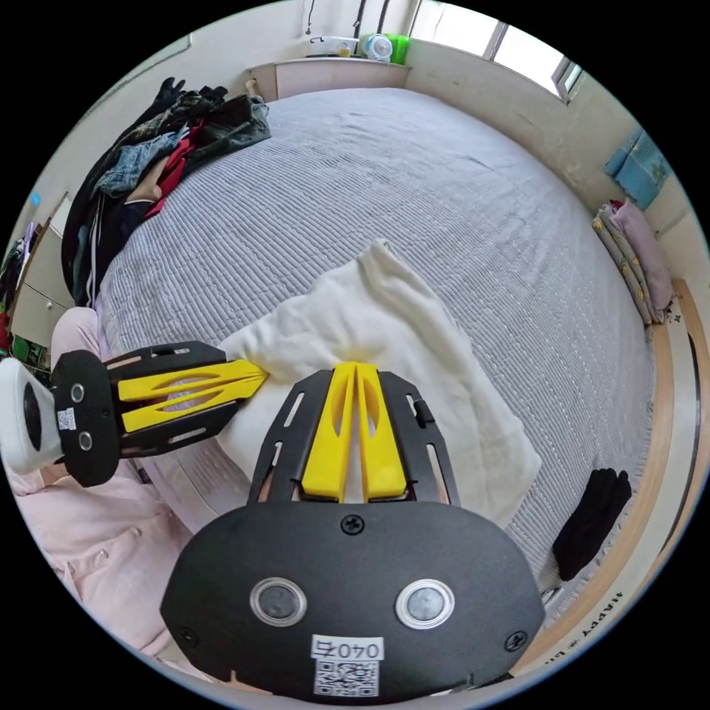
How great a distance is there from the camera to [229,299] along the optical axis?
0.692 feet

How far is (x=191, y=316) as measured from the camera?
20.4 centimetres

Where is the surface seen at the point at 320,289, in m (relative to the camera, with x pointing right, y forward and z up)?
(-0.035, 0.191, 0.071)

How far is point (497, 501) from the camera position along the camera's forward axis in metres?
0.149

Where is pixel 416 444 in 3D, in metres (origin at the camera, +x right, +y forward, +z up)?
(0.022, 0.072, -0.030)

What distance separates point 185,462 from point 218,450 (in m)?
0.057

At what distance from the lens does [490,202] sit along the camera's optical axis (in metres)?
0.316

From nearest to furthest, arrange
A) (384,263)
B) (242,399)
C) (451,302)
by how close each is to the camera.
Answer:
(242,399) → (384,263) → (451,302)

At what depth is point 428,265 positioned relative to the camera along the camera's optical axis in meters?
0.255

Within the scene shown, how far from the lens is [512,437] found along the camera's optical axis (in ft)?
0.499

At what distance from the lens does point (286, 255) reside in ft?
0.761

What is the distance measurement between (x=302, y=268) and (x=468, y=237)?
274mm

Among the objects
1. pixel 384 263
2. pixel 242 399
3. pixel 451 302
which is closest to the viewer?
pixel 242 399

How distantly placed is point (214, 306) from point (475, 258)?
0.375 metres

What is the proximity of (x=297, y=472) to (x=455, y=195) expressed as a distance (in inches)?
19.24

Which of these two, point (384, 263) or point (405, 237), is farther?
point (405, 237)

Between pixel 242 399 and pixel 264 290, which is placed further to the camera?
pixel 264 290

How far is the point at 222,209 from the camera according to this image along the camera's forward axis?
0.243 m

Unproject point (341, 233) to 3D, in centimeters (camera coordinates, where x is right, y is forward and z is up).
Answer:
(-2.1, 24.9, 17.5)

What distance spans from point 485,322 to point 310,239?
0.849 ft

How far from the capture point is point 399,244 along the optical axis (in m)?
0.257

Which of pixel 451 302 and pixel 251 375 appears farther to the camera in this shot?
pixel 451 302

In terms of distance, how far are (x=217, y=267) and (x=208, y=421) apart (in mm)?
205
